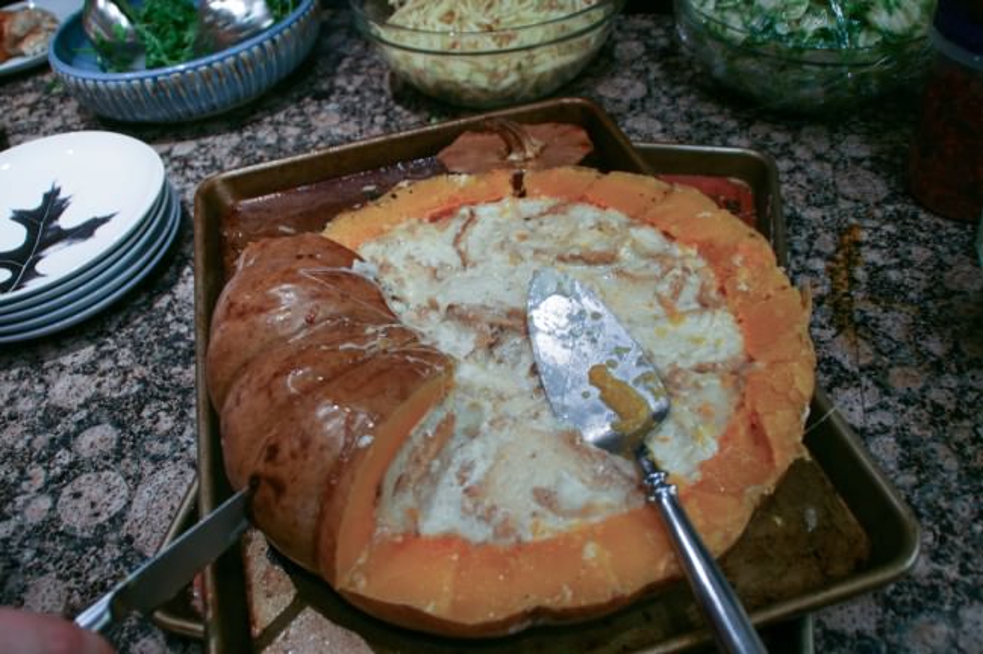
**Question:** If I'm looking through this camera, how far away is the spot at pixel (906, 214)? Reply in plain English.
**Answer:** Maybe 32.7 in.

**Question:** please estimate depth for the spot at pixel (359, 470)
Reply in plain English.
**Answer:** It's about 20.9 in away.

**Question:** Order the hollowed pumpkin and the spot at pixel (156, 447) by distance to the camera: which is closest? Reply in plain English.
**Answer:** The hollowed pumpkin is closest.

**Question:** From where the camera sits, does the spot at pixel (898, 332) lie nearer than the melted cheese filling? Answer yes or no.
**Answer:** no

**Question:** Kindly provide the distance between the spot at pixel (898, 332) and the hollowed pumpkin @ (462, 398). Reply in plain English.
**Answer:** Approximately 13.1 in.

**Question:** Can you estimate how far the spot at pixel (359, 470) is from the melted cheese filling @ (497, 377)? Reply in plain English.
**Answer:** I'd say 4.8 in.

